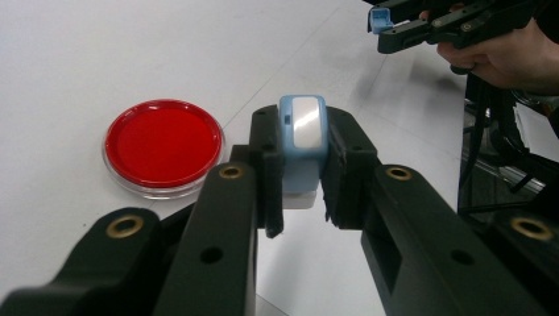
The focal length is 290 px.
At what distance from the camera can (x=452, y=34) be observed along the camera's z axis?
0.786 ft

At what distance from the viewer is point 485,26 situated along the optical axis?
233 mm

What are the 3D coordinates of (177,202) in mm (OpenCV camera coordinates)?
(-67, 29, 187)

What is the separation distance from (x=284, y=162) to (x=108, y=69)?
0.220 m

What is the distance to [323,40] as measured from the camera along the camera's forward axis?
34.9cm

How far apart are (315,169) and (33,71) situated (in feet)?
0.817

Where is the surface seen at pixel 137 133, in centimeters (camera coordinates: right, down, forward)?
(-9.7, -1.7, 19.5)

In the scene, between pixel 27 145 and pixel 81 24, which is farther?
pixel 81 24

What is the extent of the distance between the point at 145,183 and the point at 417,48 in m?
0.385

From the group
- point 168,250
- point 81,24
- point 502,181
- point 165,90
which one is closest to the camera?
point 168,250

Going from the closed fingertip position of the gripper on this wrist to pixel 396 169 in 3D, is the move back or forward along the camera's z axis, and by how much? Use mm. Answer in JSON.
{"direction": "back", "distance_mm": 28}

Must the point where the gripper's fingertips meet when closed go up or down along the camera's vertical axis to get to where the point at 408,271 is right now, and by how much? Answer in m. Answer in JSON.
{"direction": "down", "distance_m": 0.029}

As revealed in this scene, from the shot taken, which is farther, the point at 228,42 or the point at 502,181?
the point at 502,181

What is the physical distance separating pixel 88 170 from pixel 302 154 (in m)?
0.160

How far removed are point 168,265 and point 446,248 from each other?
59 millimetres

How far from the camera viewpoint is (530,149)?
0.716 meters

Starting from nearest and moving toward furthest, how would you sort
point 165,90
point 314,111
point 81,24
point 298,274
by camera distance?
point 314,111, point 298,274, point 165,90, point 81,24

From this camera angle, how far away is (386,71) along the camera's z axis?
338 millimetres

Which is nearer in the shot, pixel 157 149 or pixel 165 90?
pixel 157 149

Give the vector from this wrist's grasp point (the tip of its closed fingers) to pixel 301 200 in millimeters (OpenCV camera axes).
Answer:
(4, 22, 11)

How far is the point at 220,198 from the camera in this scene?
6.9 cm

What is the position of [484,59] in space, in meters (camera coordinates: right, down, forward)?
(0.209, -0.100, 0.289)

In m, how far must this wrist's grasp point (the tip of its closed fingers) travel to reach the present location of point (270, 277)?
0.100

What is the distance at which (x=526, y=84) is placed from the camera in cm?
29.4

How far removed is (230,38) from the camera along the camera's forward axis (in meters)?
0.307

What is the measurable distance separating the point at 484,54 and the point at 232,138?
263 millimetres

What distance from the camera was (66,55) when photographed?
0.240 m
